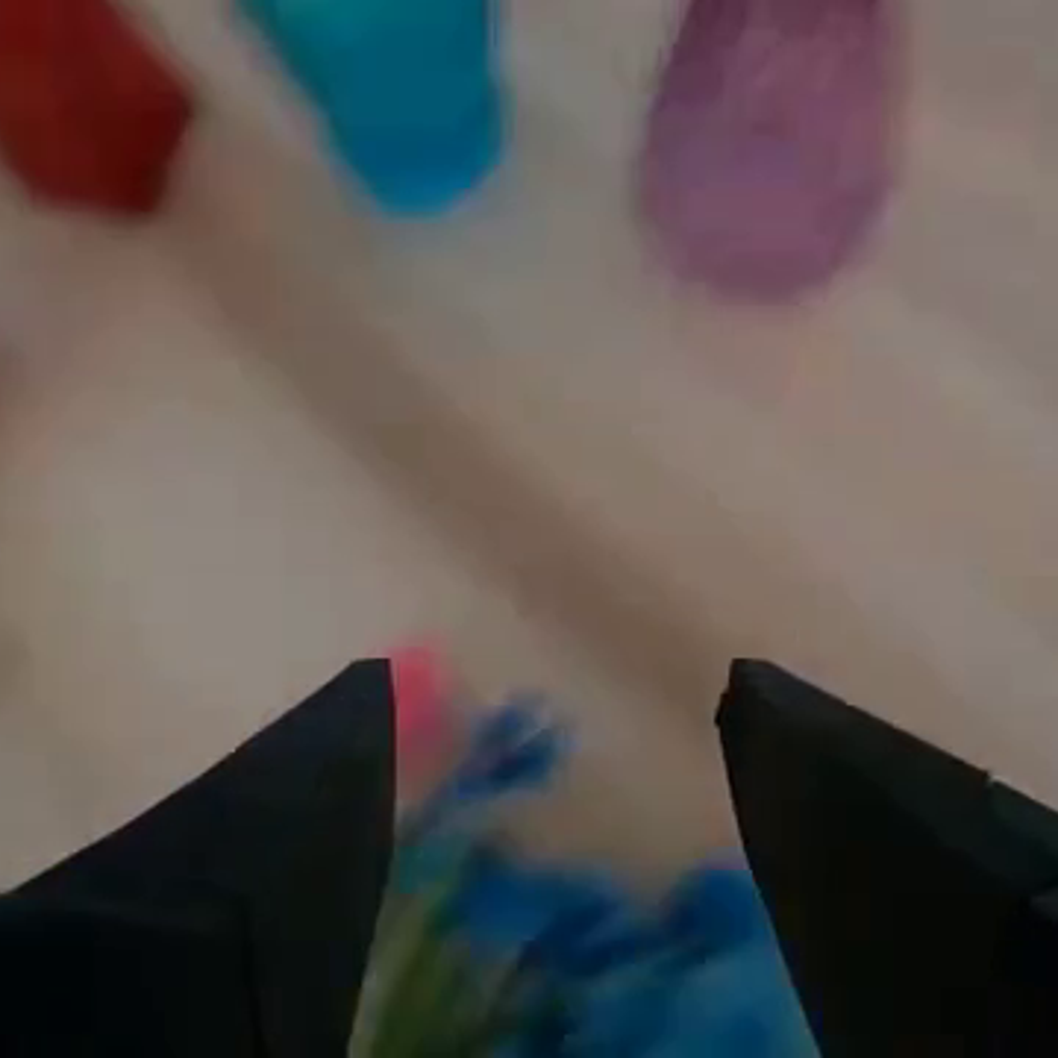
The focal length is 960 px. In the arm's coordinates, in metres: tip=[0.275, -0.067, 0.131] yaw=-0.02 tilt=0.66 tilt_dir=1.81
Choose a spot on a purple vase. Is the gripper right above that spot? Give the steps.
Purple vase: at (759, 107)
Where the gripper would land: (630, 757)
Error right in the image ≈ 0.039 m
Error up in the image ≈ 0.144 m
Image right, in the arm's axes = (cos(yaw), sin(yaw)) = (cos(-0.02), sin(-0.02)) = (1.000, -0.020)
Image up, in the arm's axes = (-sin(yaw), cos(yaw)) = (0.020, 1.000)
Move = error right × image right + error up × image up = 0.039 × (1.000, -0.020) + 0.144 × (0.020, 1.000) = (0.042, 0.143) m
Goal = tip + move = (0.275, -0.067) + (0.042, 0.143) = (0.317, 0.076) m
Length of the move = √(0.042² + 0.143²) = 0.149 m
Lined up (within 0.02 m)? 0.149 ≥ 0.02, so no
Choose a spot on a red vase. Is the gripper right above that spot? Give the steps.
Red vase: at (69, 86)
Where the gripper would land: (630, 757)
Error right in the image ≈ -0.146 m
Error up in the image ≈ 0.183 m
Image right, in the arm's axes = (cos(yaw), sin(yaw)) = (cos(-0.02), sin(-0.02)) = (1.000, -0.020)
Image up, in the arm's axes = (-sin(yaw), cos(yaw)) = (0.020, 1.000)
Move = error right × image right + error up × image up = -0.146 × (1.000, -0.020) + 0.183 × (0.020, 1.000) = (-0.142, 0.186) m
Goal = tip + move = (0.275, -0.067) + (-0.142, 0.186) = (0.133, 0.119) m
Length of the move = √((-0.142)² + 0.186²) = 0.234 m
Lined up (within 0.02 m)? 0.234 ≥ 0.02, so no
